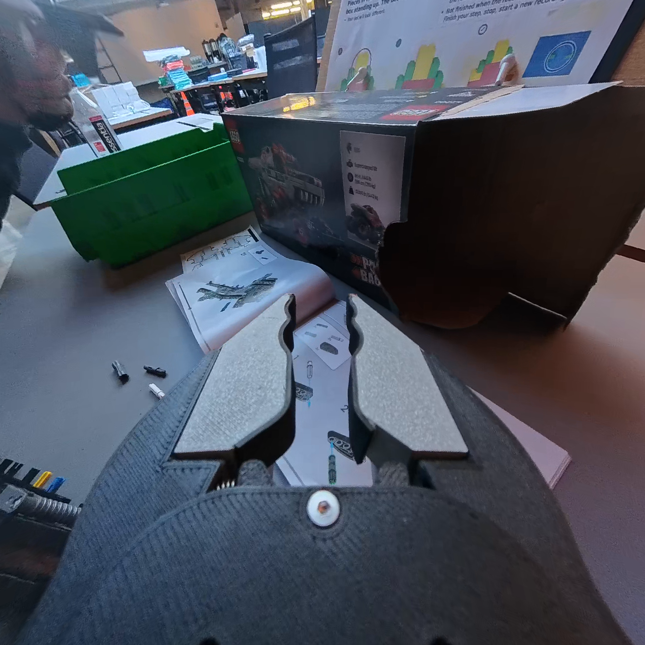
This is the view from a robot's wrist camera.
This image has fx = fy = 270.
Q: What is the depth value of point (620, 250)?
A. 54.2 cm
B. 25.1 cm
A: B
Q: How far does the camera sit from point (585, 288)?
A. 5.2 cm
B. 9.7 cm
C. 18.2 cm
D. 2.8 cm
A: C
Q: What depth would a depth sensor at the camera report for point (561, 64)?
A. 37.7 cm
B. 19.4 cm
A: B
Q: In terms of distance from the camera, does point (128, 64) exceed point (265, 234)?
A. No
B. Yes
A: B
